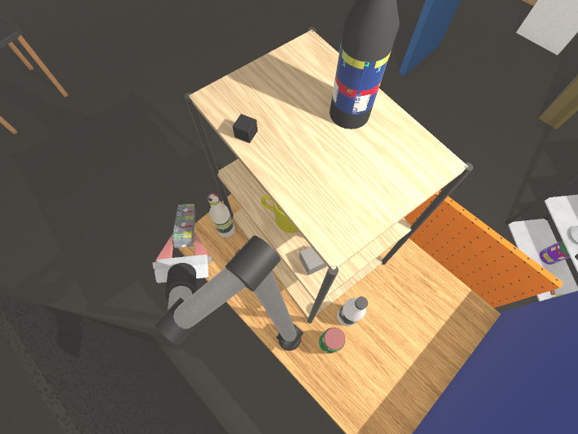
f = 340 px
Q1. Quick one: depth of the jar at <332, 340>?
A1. In this image, the depth of the jar at <332, 340> is roughly 0.90 meters.

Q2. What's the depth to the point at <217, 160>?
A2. The point at <217, 160> sits 2.01 meters from the camera.

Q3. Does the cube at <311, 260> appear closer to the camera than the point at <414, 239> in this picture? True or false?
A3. true

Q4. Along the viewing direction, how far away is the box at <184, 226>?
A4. The box at <184, 226> lies at roughly 0.83 meters from the camera.

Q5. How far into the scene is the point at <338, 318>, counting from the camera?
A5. The point at <338, 318> is at a depth of 1.03 meters.

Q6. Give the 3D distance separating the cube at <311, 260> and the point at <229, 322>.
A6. The 3D distance between the cube at <311, 260> and the point at <229, 322> comes to 1.00 meters.

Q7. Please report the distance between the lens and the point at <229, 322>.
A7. From the lens, the point at <229, 322> is about 1.62 meters away.

